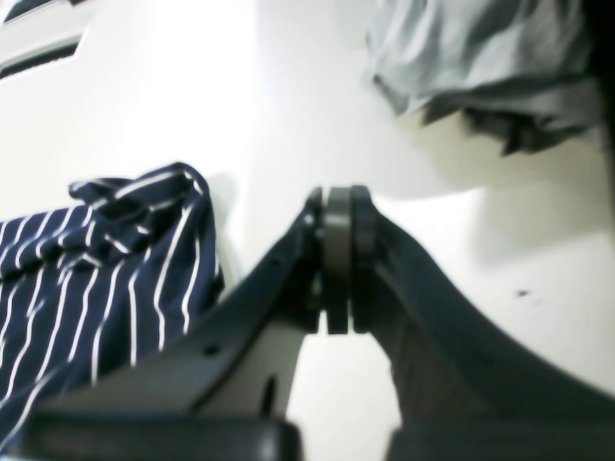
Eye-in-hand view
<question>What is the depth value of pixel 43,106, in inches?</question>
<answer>about 21.7 in</answer>
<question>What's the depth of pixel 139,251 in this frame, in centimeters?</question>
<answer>about 37.4 cm</answer>
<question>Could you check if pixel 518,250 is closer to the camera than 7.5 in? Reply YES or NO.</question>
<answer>NO</answer>
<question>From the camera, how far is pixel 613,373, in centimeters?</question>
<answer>about 21.7 cm</answer>
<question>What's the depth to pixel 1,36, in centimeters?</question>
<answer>about 69.0 cm</answer>
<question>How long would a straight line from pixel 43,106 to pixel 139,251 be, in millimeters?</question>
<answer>about 344 mm</answer>
